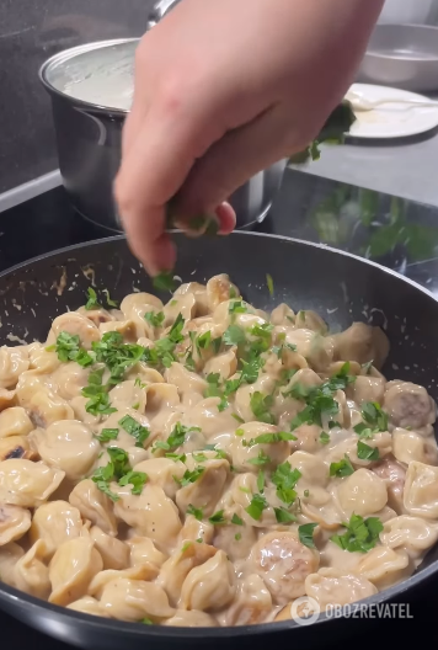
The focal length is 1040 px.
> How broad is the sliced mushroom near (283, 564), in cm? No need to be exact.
3 centimeters
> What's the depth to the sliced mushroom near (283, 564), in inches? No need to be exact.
18 inches
